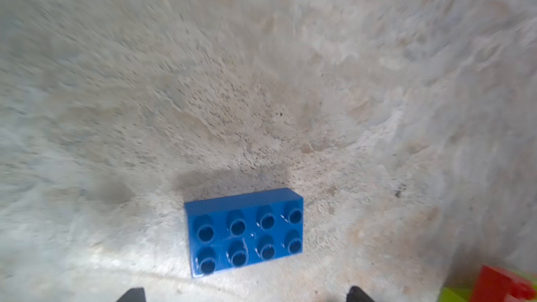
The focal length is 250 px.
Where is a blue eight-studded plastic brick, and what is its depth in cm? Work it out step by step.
Position in the image: (245, 233)
Opposite edges: (188, 240), (303, 223)
Apparent span = √((303 - 188)² + (240 - 223)²) = 116 px
True span ≈ 5.9 cm
Depth = focal length × true span / apparent span = 250 × 5.9 / 116 = 12.7 cm
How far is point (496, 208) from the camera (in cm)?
20.8
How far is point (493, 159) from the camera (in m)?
0.20
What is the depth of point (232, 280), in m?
0.14
